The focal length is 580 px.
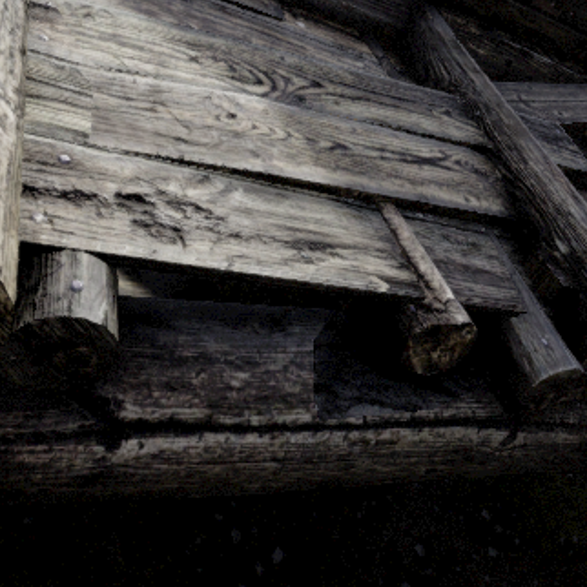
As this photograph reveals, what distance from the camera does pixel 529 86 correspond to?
3496mm

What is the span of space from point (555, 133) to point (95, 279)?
252 cm

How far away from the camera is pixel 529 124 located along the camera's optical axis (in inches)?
116

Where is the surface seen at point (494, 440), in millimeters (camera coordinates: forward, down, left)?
(2018, 528, -722)

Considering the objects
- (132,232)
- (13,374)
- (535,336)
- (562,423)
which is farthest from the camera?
(562,423)

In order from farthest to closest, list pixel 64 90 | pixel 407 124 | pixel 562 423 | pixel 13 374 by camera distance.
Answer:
1. pixel 407 124
2. pixel 562 423
3. pixel 64 90
4. pixel 13 374

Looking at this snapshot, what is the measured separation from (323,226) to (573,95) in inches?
100

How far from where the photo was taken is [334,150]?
2121 mm

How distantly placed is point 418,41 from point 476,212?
4.60 ft

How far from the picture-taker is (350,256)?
1.82 metres

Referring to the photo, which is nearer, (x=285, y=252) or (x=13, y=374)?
(x=13, y=374)

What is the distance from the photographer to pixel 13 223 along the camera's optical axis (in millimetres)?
1334

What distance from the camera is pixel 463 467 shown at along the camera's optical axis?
2033 mm

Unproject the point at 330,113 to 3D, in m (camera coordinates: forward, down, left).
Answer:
(2.30, -0.68, -0.15)

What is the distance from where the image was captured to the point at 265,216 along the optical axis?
1780 millimetres

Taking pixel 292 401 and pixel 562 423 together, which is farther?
pixel 562 423

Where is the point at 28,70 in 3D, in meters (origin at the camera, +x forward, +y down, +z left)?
(1.81, -0.65, 0.77)

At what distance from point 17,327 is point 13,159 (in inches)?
17.1

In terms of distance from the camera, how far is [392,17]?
3315 mm

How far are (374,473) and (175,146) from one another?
1199 millimetres

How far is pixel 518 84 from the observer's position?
3472 millimetres

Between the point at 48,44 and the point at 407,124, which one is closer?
the point at 48,44

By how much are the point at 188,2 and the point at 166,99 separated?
2.87 feet
